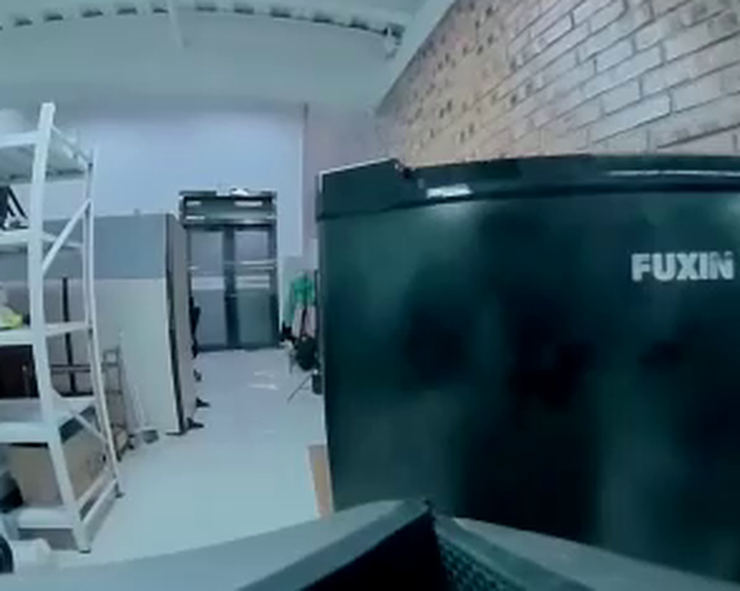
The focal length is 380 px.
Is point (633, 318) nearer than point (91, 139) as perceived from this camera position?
Yes

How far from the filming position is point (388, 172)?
0.727 ft

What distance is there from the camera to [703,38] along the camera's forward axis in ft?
1.633

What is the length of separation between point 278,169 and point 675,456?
5891 millimetres

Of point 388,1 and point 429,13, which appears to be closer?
point 429,13

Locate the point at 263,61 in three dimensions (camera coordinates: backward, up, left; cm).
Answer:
(-221.3, 147.7, 70.6)

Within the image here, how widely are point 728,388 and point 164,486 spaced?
2.692 metres

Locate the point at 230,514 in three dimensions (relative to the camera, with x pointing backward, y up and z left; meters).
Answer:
(-1.843, -1.162, 0.780)

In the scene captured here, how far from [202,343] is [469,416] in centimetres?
626.8

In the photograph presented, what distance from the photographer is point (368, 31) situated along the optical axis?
7.559ft

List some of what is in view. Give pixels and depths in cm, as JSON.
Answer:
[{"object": "black fridge", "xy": [638, 381], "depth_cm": 16.3}]

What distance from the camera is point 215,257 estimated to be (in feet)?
18.849

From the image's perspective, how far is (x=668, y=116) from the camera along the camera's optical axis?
2.003ft

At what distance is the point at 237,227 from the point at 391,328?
6004 mm

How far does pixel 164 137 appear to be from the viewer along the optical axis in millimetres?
4817

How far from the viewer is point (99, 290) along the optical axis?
2.787 m

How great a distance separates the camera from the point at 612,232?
0.168 metres

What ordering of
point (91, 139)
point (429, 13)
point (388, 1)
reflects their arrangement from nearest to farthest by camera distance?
point (429, 13) < point (388, 1) < point (91, 139)
